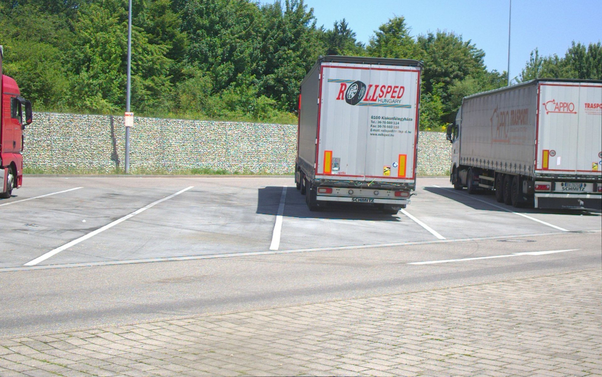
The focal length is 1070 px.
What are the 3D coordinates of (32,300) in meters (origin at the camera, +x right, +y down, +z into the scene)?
(-2.84, 1.23, 11.47)

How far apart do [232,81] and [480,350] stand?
1941 inches

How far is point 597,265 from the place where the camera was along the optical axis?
16304 mm

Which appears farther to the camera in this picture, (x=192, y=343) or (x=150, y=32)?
(x=150, y=32)

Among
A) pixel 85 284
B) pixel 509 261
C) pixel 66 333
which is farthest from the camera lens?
pixel 509 261

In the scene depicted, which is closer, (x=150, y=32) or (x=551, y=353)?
(x=551, y=353)

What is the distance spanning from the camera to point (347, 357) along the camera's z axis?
7.83m

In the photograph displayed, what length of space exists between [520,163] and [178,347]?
28388 mm

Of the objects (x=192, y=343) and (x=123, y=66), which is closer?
(x=192, y=343)

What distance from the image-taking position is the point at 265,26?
59.3m

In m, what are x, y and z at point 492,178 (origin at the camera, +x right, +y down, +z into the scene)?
(7.38, -0.25, 40.92)

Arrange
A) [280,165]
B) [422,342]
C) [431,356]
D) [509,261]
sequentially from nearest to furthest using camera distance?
[431,356], [422,342], [509,261], [280,165]

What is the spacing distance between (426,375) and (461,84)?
64329 millimetres

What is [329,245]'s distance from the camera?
65.7 feet

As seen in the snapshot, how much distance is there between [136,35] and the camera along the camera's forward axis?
53.1 m

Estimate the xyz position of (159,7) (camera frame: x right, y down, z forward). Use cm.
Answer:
(-736, -924, 5646)

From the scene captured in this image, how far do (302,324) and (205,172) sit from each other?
41.3 meters

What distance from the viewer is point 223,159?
172 ft

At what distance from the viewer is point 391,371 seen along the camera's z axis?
7.32m

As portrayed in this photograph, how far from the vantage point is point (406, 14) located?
230 ft

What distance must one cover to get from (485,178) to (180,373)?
3635 centimetres

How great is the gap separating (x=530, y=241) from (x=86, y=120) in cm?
2911

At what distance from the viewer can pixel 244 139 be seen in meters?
53.7
